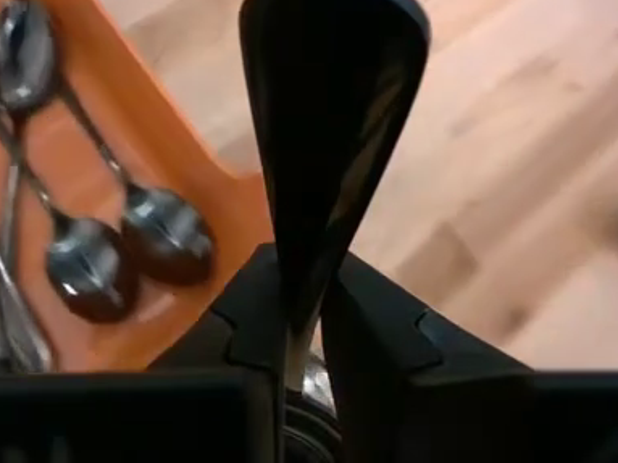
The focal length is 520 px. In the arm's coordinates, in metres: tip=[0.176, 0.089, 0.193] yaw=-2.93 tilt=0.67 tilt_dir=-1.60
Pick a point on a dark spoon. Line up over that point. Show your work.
Dark spoon: pixel (329, 125)
Going straight down, the gripper lands at: (303, 268)
Error right in the picture ≈ -0.010 m, after correcting for the viewing angle (in raw pixels, the point is right of the landing spot)
Error up in the picture ≈ 0.012 m
Picture right, in the arm's axes = (cos(yaw), sin(yaw)) = (cos(-2.93), sin(-2.93)) = (-0.978, -0.210)
Picture up, in the arm's axes = (-sin(yaw), cos(yaw)) = (0.210, -0.978)
Move = error right × picture right + error up × picture up = -0.010 × (-0.978, -0.210) + 0.012 × (0.210, -0.978) = (0.012, -0.010) m
New position = tip + move = (0.176, 0.089) + (0.012, -0.010) = (0.188, 0.079) m
Distance to move = √(0.012² + (-0.010)²) = 0.016 m
Lined up to begin with (within 0.02 m)? 0.016 < 0.02, so yes
